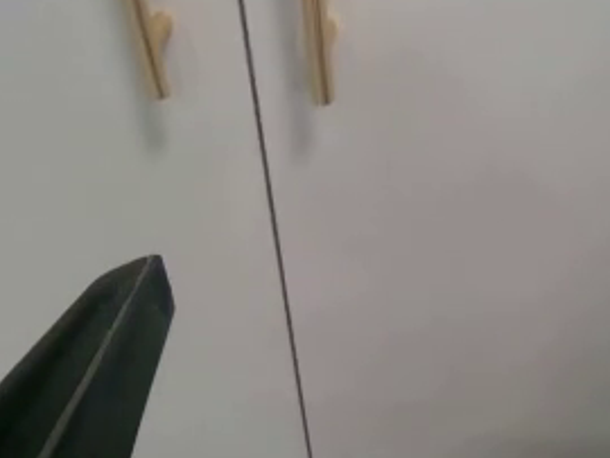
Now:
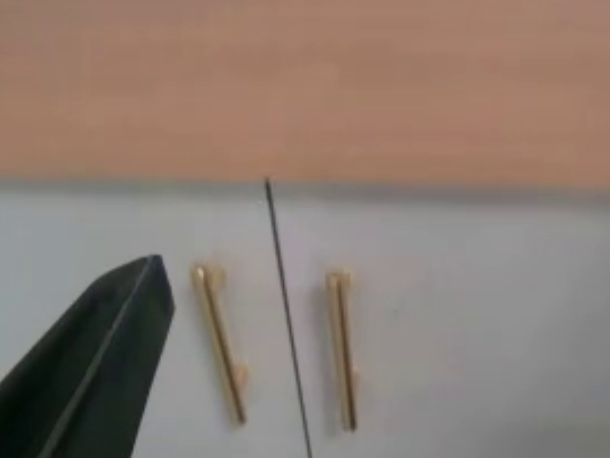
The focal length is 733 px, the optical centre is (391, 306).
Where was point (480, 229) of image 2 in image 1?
out of view
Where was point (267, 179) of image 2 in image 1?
out of view
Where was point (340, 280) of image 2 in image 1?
out of view
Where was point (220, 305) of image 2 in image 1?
out of view
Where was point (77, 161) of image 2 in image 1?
out of view
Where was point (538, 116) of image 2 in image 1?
out of view
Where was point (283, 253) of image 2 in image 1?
out of view
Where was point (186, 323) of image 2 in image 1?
out of view
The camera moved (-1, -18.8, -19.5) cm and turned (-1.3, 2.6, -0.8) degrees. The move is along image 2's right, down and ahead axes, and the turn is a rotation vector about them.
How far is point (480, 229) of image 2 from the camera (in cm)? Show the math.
Match in image 1: out of view, so can't triangulate
Depth ~ 41.1 cm
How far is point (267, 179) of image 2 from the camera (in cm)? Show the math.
Match in image 1: out of view, so can't triangulate
Depth ~ 38.3 cm
